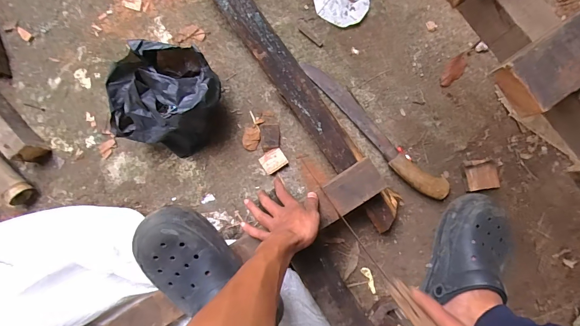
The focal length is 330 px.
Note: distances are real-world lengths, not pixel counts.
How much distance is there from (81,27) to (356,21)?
54.9cm

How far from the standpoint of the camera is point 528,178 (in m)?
0.62

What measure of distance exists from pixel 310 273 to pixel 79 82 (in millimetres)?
589

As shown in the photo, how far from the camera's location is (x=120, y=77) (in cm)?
55.7

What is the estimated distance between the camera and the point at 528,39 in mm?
344

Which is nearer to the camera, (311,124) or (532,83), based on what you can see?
(532,83)

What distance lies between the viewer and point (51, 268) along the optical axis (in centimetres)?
56.3

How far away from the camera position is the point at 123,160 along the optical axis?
65.2 cm

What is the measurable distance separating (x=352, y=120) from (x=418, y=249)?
0.27 m

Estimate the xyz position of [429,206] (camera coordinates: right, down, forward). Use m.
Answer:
(0.262, 0.083, 0.623)

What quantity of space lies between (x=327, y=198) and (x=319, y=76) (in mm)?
241

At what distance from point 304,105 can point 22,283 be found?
568mm

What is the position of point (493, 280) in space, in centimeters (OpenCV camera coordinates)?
(31.6, 18.3, 51.3)

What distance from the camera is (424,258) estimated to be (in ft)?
2.04

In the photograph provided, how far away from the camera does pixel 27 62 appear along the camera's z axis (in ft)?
2.21

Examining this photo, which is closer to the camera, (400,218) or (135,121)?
(135,121)

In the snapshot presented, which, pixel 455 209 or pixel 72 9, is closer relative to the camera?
pixel 455 209

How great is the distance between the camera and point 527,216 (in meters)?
0.62

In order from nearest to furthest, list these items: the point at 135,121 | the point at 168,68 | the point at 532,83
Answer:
the point at 532,83 → the point at 135,121 → the point at 168,68

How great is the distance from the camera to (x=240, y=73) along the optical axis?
0.65 metres

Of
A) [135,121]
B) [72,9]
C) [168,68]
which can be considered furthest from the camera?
[72,9]

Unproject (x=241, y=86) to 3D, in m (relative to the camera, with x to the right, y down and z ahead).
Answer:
(-0.094, -0.149, 0.645)

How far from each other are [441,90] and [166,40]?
1.778 ft
